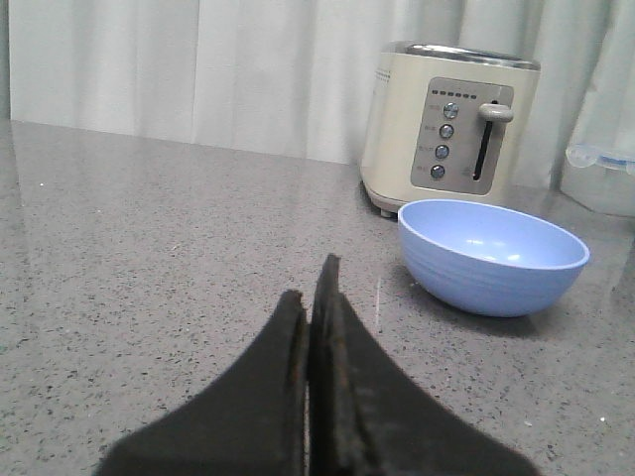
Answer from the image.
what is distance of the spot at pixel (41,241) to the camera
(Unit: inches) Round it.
15 in
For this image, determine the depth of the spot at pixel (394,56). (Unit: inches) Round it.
19 in
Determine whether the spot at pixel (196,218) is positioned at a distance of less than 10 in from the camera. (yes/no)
No
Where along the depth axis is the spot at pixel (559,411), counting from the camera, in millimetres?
261 mm
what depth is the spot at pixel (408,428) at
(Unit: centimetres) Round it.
6 cm
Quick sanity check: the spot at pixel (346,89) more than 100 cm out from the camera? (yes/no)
No
